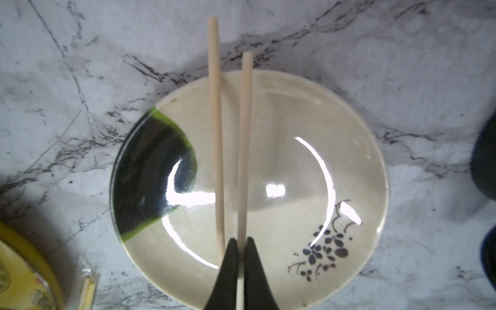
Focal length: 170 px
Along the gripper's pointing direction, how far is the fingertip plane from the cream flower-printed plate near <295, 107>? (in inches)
0.9 inches

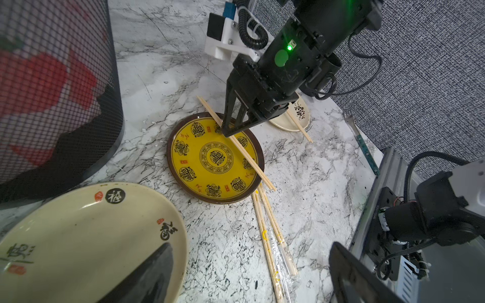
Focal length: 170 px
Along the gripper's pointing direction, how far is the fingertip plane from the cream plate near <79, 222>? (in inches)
2.3 inches

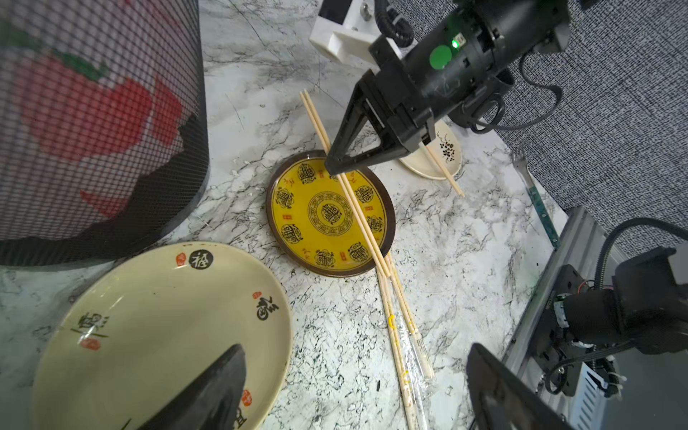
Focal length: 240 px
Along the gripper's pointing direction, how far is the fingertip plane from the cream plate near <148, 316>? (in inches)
2.7 inches

